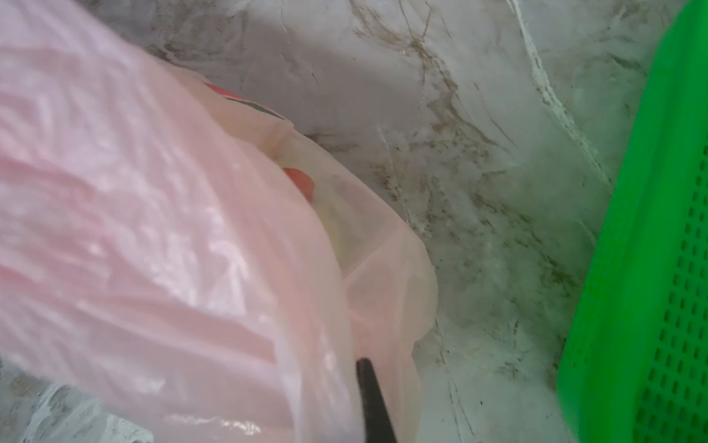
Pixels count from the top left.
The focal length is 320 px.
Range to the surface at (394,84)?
10.0in
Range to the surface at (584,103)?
9.3in
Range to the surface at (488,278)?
8.5in
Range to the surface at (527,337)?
8.2in
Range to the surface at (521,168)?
9.1in
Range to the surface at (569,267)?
8.4in
